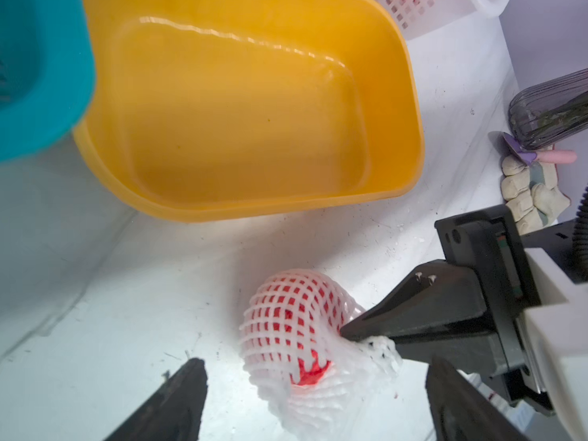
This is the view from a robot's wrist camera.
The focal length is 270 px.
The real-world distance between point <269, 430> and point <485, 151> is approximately 45.7 cm.
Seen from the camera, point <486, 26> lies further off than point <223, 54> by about 22.0 cm.
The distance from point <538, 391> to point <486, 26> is 56.8 cm.
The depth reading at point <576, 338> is 6.5 cm.
